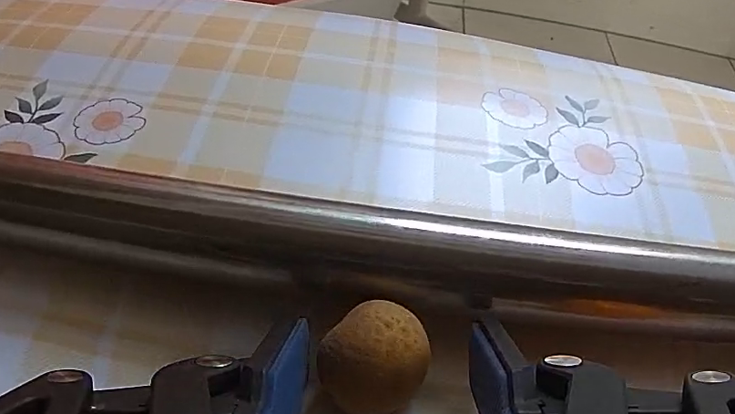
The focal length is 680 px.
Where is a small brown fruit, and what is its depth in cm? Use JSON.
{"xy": [375, 353], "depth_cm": 15.0}
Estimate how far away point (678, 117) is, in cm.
28.6
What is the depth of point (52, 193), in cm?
17.3
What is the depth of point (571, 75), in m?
0.301
